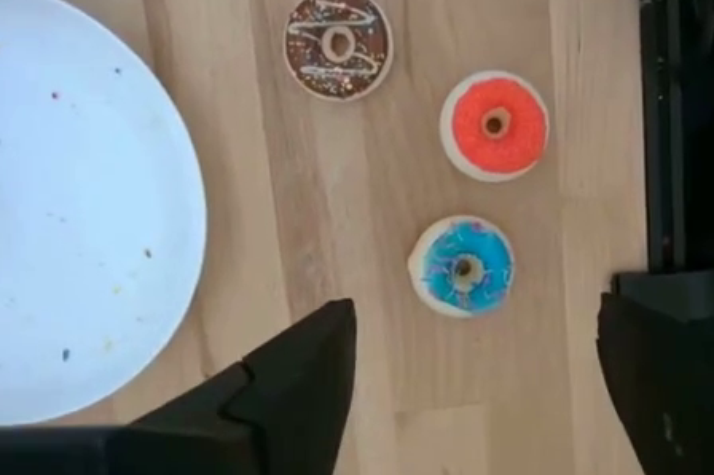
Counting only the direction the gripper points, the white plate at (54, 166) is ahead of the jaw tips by 13.3 cm.
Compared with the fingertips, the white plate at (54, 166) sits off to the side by 18.1 cm to the left.
